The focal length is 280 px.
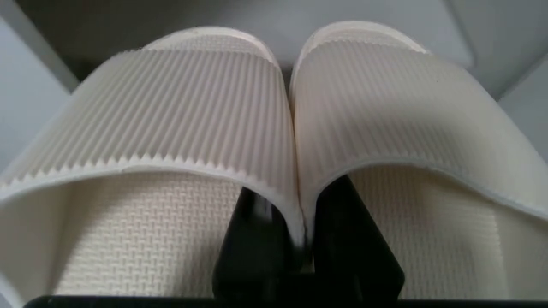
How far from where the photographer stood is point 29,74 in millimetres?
145

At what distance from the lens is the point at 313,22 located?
240mm

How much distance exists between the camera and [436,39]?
0.226 meters

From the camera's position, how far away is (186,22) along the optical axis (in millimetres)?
245
